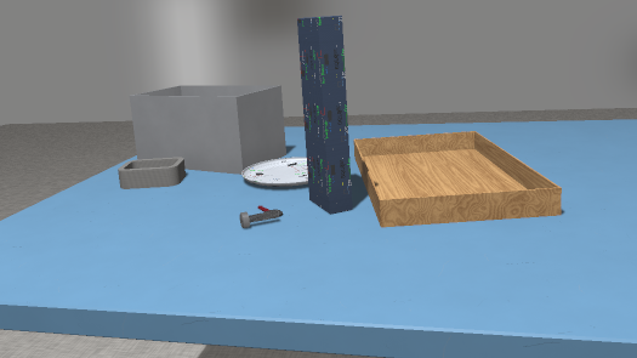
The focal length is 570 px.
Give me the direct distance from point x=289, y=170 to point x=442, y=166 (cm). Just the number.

24.5

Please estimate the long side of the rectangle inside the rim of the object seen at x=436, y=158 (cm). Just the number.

33.2

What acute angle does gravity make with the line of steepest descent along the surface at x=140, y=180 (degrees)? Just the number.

0

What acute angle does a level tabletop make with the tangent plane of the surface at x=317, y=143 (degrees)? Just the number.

90

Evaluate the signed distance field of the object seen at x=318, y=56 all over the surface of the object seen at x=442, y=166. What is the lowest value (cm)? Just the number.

2.7

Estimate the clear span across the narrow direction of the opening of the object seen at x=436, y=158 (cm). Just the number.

20.7

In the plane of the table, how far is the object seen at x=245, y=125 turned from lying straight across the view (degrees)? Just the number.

28

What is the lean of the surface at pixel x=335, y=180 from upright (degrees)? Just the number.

0

